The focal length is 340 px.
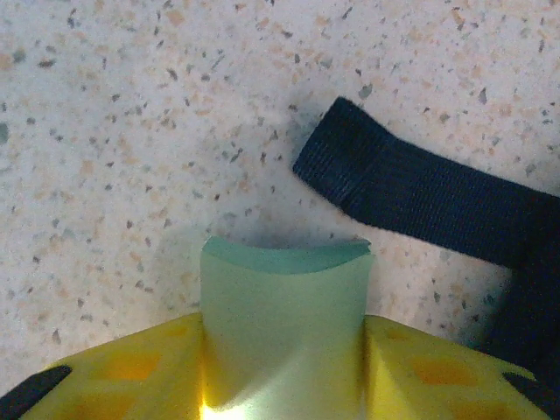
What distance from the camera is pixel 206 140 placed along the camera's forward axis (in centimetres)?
9.0

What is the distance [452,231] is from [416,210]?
1.3cm

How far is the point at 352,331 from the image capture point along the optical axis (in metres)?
0.084

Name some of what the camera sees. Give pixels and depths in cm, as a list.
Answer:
- pale-green block (284,297): 7.7 cm

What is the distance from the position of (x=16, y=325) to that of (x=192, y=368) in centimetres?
5.9

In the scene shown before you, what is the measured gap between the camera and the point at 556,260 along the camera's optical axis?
9.3 centimetres

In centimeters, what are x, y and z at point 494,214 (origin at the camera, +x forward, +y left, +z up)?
(9.6, -6.1, -0.1)

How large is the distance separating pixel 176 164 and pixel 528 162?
9.9 centimetres

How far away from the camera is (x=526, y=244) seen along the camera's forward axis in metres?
0.097

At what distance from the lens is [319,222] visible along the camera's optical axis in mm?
95

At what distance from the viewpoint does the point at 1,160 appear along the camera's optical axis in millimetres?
87

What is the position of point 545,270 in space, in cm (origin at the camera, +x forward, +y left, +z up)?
(9.4, -7.4, -1.7)

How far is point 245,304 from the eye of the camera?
0.078 meters

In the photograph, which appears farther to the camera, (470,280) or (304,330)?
(470,280)

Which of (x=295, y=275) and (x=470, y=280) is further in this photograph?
(x=470, y=280)

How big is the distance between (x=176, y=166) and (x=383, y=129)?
5.5cm

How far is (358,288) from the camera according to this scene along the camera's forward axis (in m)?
0.083
